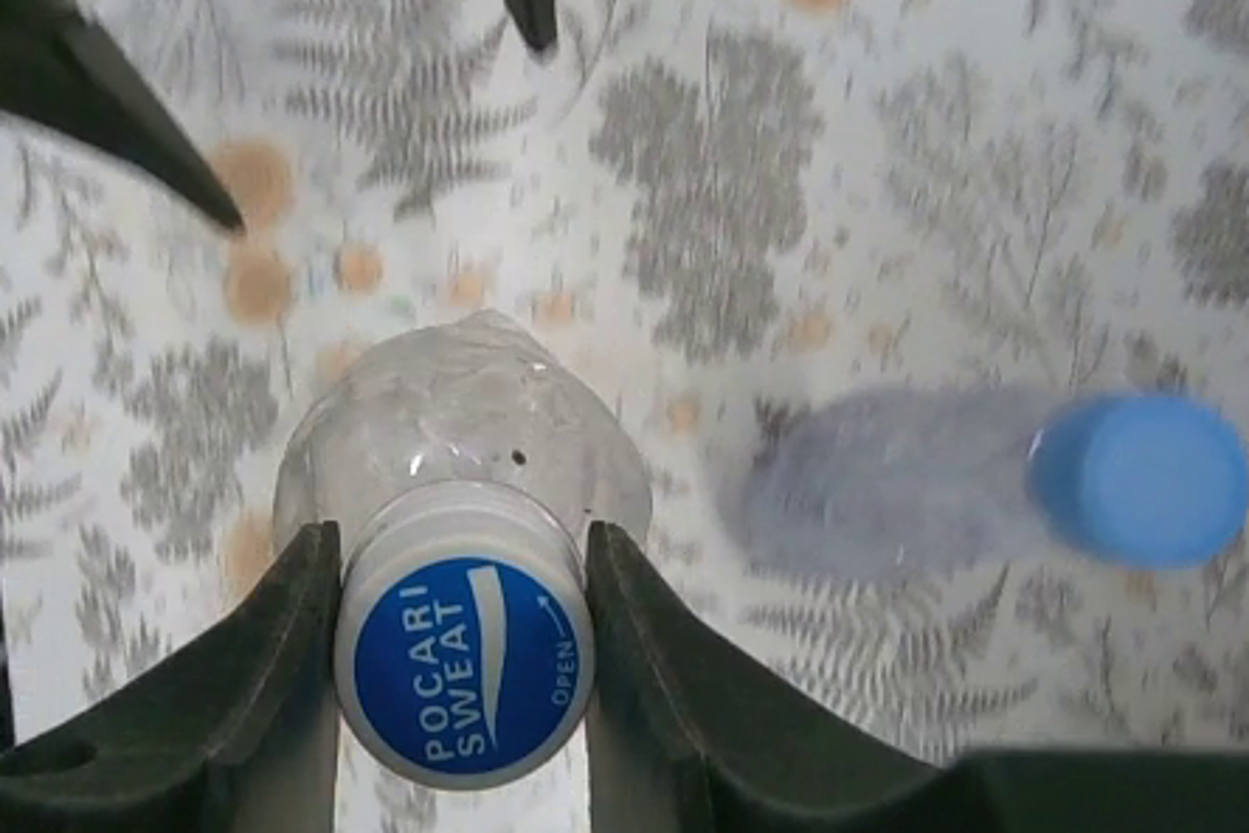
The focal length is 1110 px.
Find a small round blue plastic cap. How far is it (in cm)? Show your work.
Location: (1140, 474)
Edge pixels: (1140, 395), (1140, 567)
Size in the image = 567 - 395 = 172 px
Real size ~ 3.1 cm
Depth = focal length * real size / size in the image = 1110 * 3.1 / 172 = 20.0 cm
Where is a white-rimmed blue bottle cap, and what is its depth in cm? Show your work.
Location: (465, 628)
Edge pixels: (464, 482), (464, 789)
Size in the image = 789 - 482 = 307 px
Real size ~ 3.6 cm
Depth = focal length * real size / size in the image = 1110 * 3.6 / 307 = 13.0 cm
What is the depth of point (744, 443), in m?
0.414
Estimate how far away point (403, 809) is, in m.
0.407
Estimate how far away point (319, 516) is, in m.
0.166
